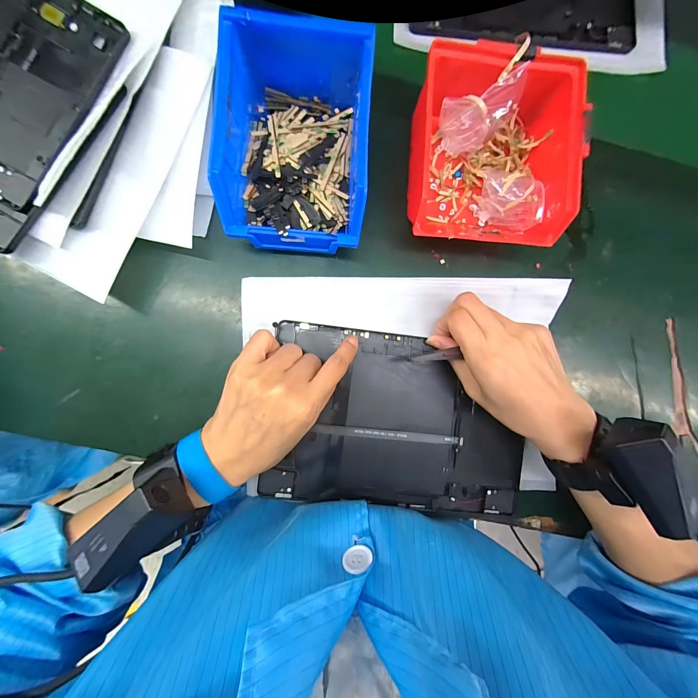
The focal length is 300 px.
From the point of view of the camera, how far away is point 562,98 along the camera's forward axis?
23.6cm

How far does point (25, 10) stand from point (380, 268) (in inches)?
12.50

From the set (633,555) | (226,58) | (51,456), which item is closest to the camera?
(226,58)

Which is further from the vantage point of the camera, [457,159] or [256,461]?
[457,159]

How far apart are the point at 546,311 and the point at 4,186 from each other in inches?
17.30

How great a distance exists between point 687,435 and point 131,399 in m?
0.53

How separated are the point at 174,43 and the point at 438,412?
0.37 metres

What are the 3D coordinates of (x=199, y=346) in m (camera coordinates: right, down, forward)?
(-0.132, -0.002, 0.264)

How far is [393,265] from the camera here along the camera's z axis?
282 millimetres

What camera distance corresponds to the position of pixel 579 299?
29.7 cm

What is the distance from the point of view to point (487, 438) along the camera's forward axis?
27.7 cm

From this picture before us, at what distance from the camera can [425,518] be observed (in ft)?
0.87

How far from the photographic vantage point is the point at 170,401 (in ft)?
0.86

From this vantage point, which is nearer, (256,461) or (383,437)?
(256,461)

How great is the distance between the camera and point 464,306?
0.24 m

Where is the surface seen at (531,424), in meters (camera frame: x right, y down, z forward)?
(0.135, 0.056, 0.222)

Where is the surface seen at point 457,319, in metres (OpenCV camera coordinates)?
(0.085, -0.023, 0.235)

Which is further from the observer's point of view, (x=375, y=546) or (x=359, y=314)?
(x=359, y=314)

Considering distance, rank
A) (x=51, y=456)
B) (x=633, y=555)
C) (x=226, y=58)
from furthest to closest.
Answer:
(x=51, y=456) → (x=633, y=555) → (x=226, y=58)

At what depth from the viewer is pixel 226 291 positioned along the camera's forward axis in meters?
0.27

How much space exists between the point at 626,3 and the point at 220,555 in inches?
24.34

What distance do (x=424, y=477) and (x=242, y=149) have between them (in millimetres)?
316

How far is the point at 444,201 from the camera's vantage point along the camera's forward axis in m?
0.28
